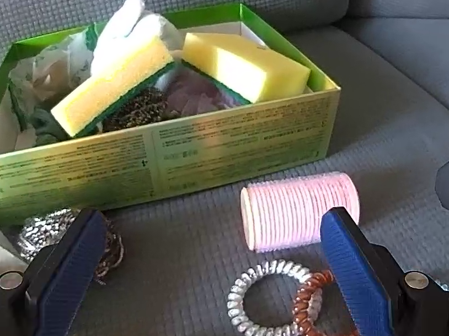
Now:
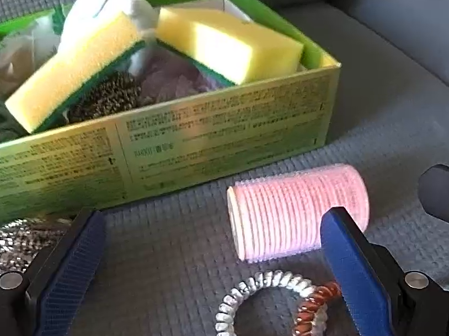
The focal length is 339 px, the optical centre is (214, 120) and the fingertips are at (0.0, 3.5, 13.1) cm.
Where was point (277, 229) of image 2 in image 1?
[281, 225]
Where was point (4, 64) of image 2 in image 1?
[42, 75]
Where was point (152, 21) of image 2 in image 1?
[178, 43]
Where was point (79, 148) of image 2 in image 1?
[118, 151]
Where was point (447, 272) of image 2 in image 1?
[429, 269]
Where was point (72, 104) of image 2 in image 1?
[109, 114]
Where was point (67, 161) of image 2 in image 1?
[107, 161]
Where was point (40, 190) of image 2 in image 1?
[80, 186]
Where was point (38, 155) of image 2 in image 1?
[82, 155]
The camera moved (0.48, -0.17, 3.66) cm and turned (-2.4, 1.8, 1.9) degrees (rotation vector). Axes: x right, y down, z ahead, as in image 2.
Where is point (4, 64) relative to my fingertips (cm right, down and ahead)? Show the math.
Match in image 1: (42, 75)
Lens distortion: too large to triangulate
Estimated depth ~ 23.9 cm
Right of the camera ~ -17.3 cm
Down from the camera ~ -4.6 cm
From the fingertips = (right, down, depth) - fingertips = (-17.3, -4.6, 23.9) - (0.0, 3.5, 13.1) = (-17.3, -8.1, 10.8) cm
Between the fingers? no
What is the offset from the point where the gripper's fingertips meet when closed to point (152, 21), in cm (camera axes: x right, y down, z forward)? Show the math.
Match in image 1: (178, 43)
Lens distortion: too large to triangulate
Estimated depth ~ 26.3 cm
Right of the camera ~ -5.0 cm
Down from the camera ~ -8.0 cm
From the fingertips = (right, down, depth) - fingertips = (-5.0, -8.0, 26.3) - (0.0, 3.5, 13.1) = (-5.0, -11.5, 13.2) cm
Between the fingers? no
